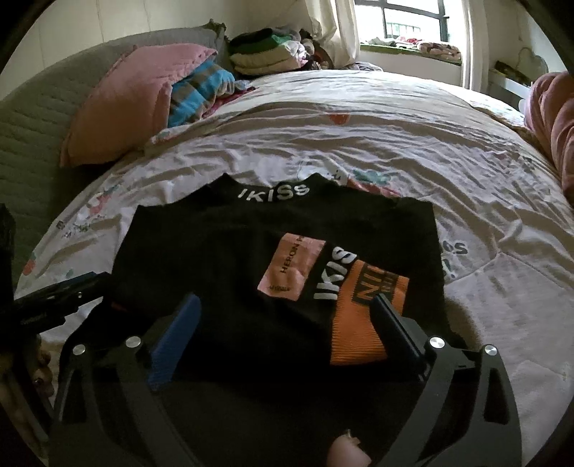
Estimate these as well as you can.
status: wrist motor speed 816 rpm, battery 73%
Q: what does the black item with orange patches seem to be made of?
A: Soft fabric
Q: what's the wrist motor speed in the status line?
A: The wrist motor speed is 816 rpm.
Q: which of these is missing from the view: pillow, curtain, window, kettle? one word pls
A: Kettle
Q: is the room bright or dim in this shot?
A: Bright, looks like daylight
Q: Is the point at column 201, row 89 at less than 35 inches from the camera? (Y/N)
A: Y
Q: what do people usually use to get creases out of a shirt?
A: An iron or steamer
